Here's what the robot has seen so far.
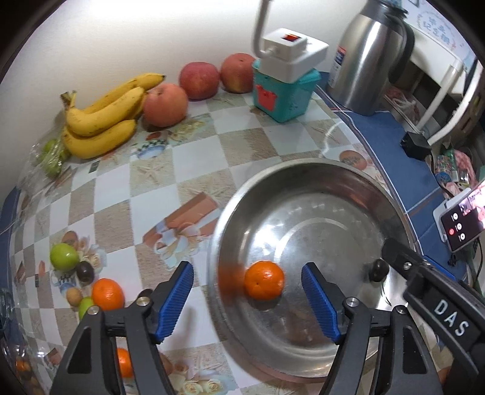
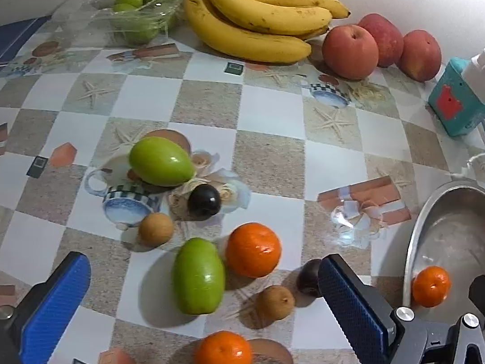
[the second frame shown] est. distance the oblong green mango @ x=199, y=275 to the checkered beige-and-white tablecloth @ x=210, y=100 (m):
0.18
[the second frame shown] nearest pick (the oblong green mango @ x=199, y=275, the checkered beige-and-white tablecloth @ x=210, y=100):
oblong green mango
